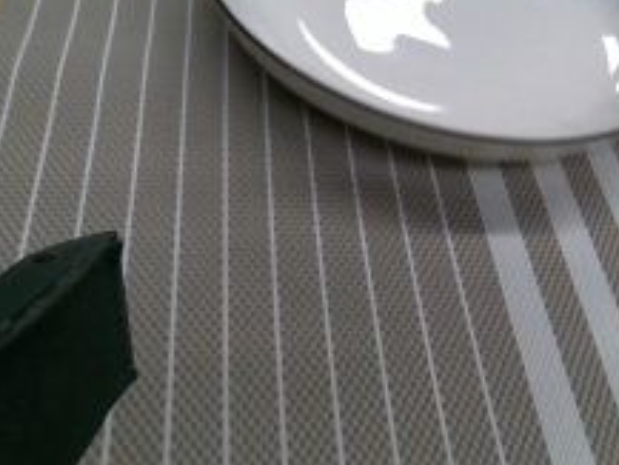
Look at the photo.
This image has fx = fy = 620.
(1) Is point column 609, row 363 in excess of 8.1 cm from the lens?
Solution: Yes.
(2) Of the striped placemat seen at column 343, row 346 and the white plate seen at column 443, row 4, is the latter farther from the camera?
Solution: Yes.
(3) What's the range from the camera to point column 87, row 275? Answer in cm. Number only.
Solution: 7.8
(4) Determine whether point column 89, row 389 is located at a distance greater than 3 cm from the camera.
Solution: Yes.
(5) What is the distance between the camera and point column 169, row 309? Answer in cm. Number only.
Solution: 16.1
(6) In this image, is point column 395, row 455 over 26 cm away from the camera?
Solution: No.
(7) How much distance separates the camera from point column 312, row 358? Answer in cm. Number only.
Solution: 15.6
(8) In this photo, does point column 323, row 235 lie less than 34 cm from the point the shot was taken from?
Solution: Yes.
